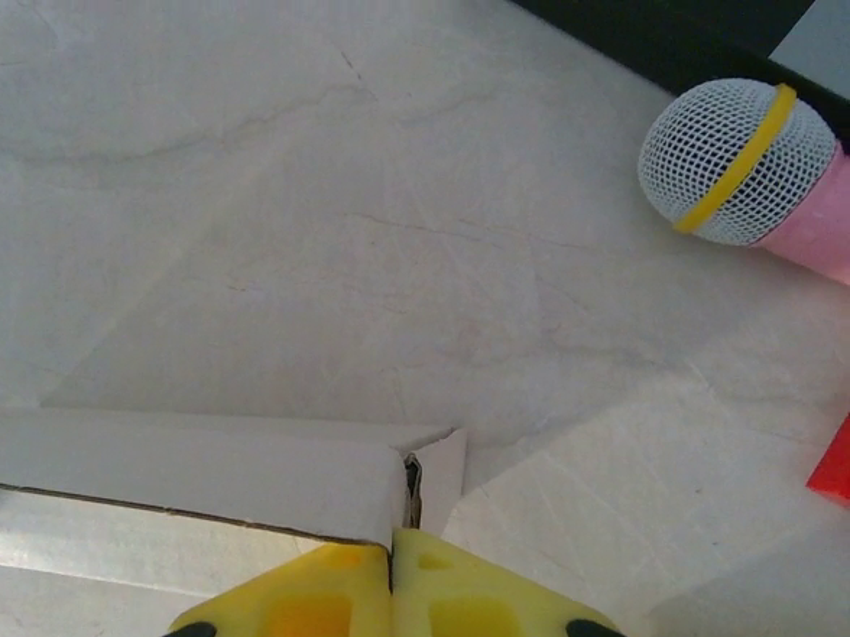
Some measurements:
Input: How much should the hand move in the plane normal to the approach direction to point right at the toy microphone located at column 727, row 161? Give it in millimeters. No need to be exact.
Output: 106 millimetres to the right, then 48 millimetres up
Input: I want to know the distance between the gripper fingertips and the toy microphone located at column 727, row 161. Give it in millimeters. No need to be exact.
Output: Approximately 164 millimetres
